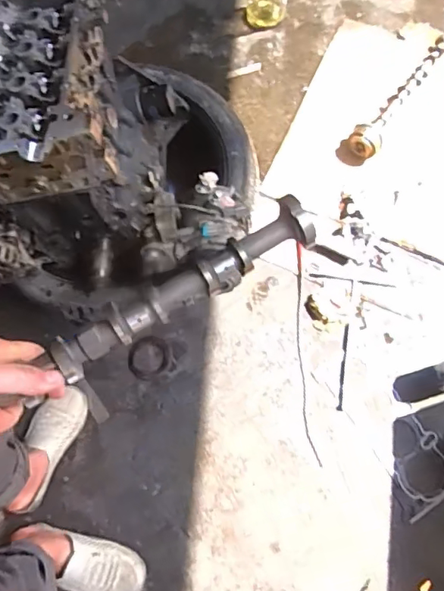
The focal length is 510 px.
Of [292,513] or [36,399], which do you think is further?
[292,513]

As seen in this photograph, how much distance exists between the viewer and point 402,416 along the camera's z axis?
3.608ft

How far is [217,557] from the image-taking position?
1070mm

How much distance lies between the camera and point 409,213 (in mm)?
1222

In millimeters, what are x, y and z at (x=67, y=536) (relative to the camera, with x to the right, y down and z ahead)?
(-305, 475, 1056)

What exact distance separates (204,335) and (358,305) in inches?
14.21

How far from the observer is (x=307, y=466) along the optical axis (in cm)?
109.3

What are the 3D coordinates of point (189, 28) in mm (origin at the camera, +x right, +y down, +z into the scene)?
(-94, -766, 1435)

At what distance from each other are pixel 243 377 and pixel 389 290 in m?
0.393

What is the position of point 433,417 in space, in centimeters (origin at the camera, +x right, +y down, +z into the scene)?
(45.6, 26.2, 110.0)

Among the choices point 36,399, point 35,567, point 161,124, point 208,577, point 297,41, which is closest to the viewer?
point 36,399

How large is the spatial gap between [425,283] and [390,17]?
2.538 feet

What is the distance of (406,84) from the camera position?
1292 millimetres

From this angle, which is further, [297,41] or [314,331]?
[297,41]

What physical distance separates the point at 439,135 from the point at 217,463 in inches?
37.62

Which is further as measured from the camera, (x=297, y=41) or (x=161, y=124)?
(x=297, y=41)

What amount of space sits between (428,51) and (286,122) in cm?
43.1

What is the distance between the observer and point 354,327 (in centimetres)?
116.3

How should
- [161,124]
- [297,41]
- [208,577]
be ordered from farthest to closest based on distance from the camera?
1. [297,41]
2. [161,124]
3. [208,577]

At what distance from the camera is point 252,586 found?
3.446ft

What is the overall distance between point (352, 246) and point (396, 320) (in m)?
0.199

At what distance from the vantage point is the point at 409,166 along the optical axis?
123.4 cm

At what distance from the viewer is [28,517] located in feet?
3.699
